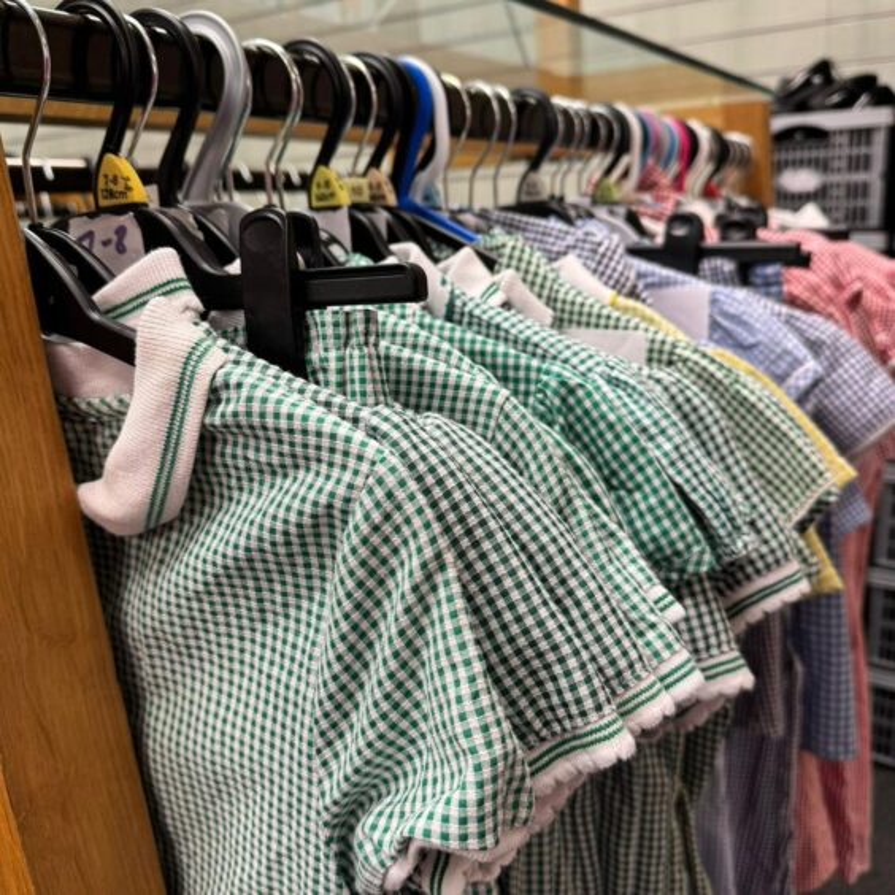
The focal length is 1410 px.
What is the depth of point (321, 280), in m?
0.579
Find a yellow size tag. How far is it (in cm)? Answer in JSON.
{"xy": [118, 183], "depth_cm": 65.8}
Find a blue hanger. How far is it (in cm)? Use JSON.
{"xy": [414, 148], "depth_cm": 87.4}
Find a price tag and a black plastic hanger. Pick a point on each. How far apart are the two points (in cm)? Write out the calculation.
Price tag: at (110, 238), depth ≈ 65.3 cm
Black plastic hanger: at (184, 129), depth ≈ 69.8 cm
Gap across the image ≈ 6.6 cm
Depth gap = 69.8 − 65.3 = 4.5 cm
Straight-line distance = √(gap across the image² + depth gap²) = √(6.6² + 4.5²) = 8.0 cm
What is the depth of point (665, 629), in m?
0.593
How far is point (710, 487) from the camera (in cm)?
66.1
